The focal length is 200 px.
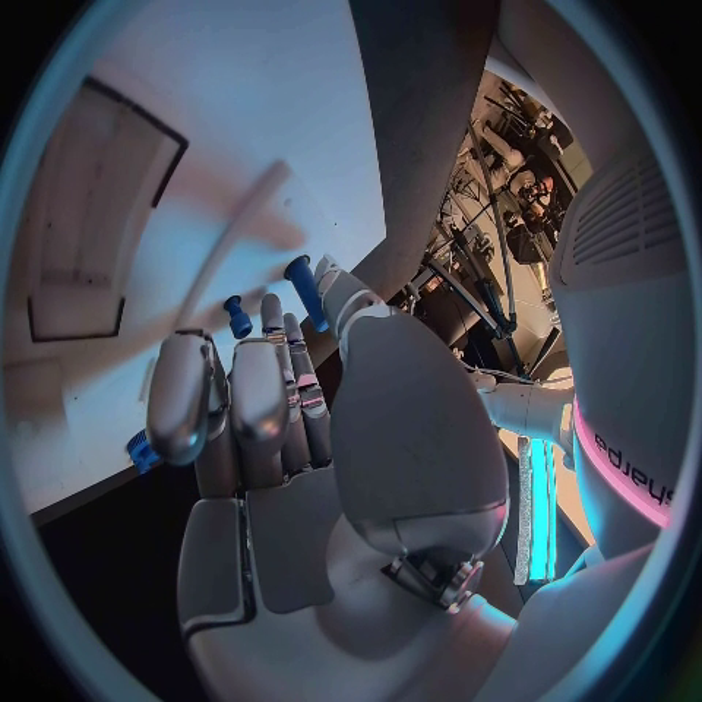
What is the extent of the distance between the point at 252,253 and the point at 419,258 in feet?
1.452

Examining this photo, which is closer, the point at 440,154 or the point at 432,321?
the point at 440,154

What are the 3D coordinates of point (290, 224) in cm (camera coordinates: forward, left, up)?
(10.5, 3.3, 6.0)

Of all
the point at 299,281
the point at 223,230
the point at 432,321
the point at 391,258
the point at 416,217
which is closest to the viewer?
the point at 223,230

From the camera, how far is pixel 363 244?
0.655 feet

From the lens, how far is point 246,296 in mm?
123

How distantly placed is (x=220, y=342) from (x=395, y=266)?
0.334 metres

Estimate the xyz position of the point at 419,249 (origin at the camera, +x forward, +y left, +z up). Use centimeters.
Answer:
(38.4, -15.8, 17.3)

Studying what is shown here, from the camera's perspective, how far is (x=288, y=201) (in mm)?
92

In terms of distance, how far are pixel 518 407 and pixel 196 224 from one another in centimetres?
53.4

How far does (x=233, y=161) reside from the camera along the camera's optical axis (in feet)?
0.184

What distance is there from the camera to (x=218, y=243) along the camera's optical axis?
0.080 metres

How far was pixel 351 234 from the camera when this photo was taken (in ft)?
0.547

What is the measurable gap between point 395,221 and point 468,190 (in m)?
2.806

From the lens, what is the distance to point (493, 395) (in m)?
0.389

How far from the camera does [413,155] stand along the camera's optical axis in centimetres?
12.6

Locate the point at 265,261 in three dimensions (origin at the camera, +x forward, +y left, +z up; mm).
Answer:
(113, 51, 45)

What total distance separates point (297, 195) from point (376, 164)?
0.205 ft

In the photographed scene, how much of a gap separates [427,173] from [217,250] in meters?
0.199

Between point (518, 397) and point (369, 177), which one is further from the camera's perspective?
point (518, 397)

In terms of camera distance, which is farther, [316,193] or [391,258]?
[391,258]

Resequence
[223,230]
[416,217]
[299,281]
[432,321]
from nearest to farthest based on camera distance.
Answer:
[223,230] < [299,281] < [416,217] < [432,321]

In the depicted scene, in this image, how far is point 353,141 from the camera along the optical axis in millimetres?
86
